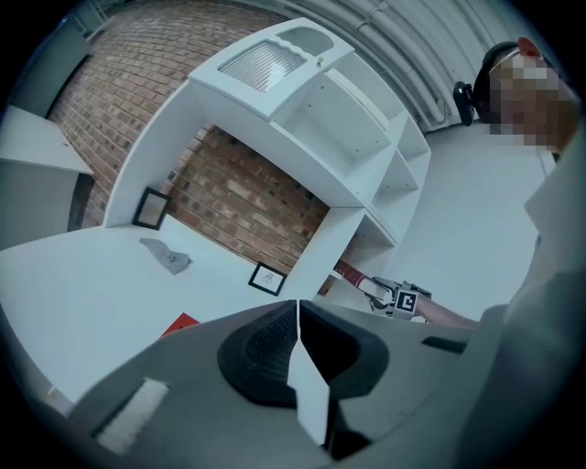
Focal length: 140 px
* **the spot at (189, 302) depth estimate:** 28.3 centimeters.
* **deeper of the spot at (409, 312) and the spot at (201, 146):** The spot at (201, 146).
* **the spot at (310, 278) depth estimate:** 50.1 centimeters.
